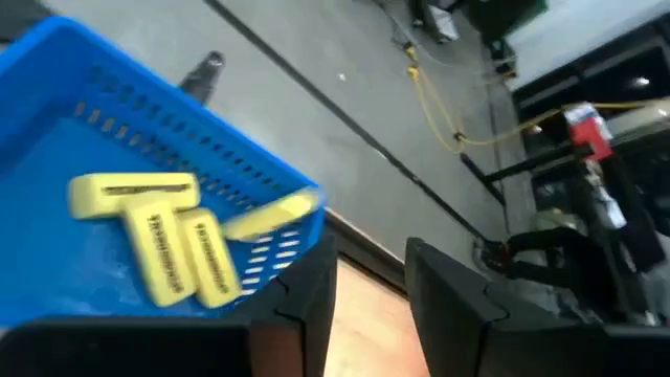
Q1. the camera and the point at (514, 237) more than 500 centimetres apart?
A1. No

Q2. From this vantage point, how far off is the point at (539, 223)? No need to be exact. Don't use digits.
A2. Three hundred fifty-nine centimetres

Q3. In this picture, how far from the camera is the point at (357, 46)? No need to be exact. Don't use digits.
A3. Two hundred twenty-nine centimetres

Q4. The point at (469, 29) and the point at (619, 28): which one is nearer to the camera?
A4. The point at (619, 28)

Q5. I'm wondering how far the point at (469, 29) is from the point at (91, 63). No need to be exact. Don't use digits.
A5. Five hundred thirty-four centimetres

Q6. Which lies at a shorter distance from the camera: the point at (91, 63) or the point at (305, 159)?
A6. The point at (91, 63)

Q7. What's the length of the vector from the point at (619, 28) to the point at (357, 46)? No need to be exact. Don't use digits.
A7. Three hundred fifty-four centimetres

